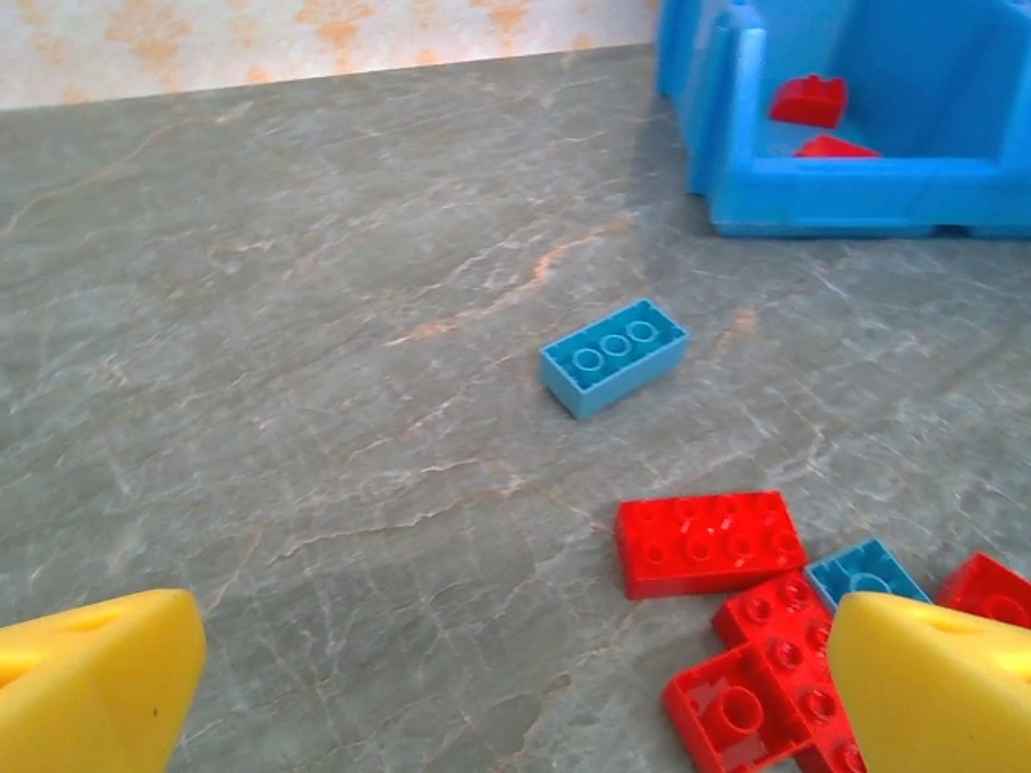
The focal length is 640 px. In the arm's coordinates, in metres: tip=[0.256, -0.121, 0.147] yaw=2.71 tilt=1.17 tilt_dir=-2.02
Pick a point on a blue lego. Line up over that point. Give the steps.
Blue lego: at (635, 345)
Where the gripper would land: below the picture
Error right in the picture ≈ 0.059 m
Error up in the picture ≈ 0.174 m
Picture right, in the arm's axes = (cos(yaw), sin(yaw)) = (cos(2.71), sin(2.71)) = (-0.908, 0.418)
Picture up, in the arm's axes = (-sin(yaw), cos(yaw)) = (-0.418, -0.908)
Move = error right × picture right + error up × picture up = 0.059 × (-0.908, 0.418) + 0.174 × (-0.418, -0.908) = (-0.126, -0.133) m
Goal = tip + move = (0.256, -0.121) + (-0.126, -0.133) = (0.130, -0.254) m
Length of the move = √((-0.126)² + (-0.133)²) = 0.183 m
Lined up before moving (within 0.02 m)? 0.183 ≥ 0.02, so no
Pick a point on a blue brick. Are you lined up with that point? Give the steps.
Blue brick: at (864, 567)
Where the gripper would land: below the picture
Error right in the picture ≈ 0.128 m
Error up in the picture ≈ 0.066 m
Picture right, in the arm's axes = (cos(yaw), sin(yaw)) = (cos(2.71), sin(2.71)) = (-0.908, 0.418)
Picture up, in the arm's axes = (-sin(yaw), cos(yaw)) = (-0.418, -0.908)
Move = error right × picture right + error up × picture up = 0.128 × (-0.908, 0.418) + 0.066 × (-0.418, -0.908) = (-0.144, -0.006) m
Goal = tip + move = (0.256, -0.121) + (-0.144, -0.006) = (0.112, -0.127) m
Length of the move = √((-0.144)² + (-0.006)²) = 0.144 m
Lined up (within 0.02 m)? 0.144 ≥ 0.02, so no
